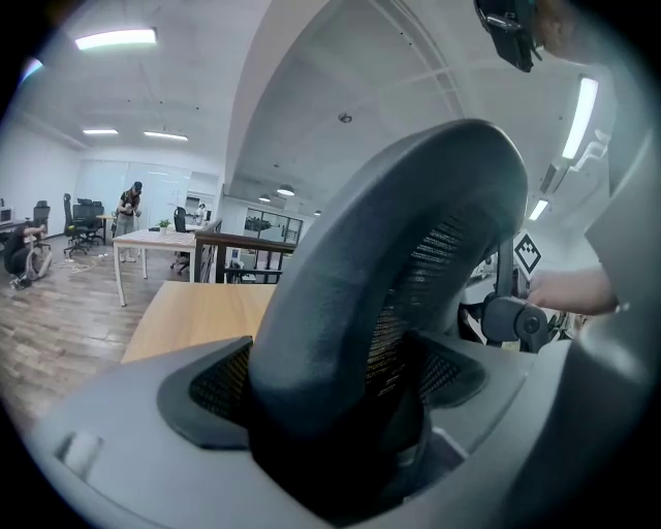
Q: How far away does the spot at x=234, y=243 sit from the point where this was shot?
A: approx. 0.929 m
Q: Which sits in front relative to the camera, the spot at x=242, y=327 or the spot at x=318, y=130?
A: the spot at x=242, y=327
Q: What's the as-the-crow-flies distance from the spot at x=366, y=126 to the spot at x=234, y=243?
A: approx. 3.354 m
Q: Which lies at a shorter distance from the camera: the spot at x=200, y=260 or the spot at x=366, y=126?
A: the spot at x=200, y=260
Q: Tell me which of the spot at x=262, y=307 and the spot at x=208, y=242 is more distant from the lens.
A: the spot at x=208, y=242
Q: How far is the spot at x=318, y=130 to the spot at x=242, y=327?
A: approx. 3.990 m
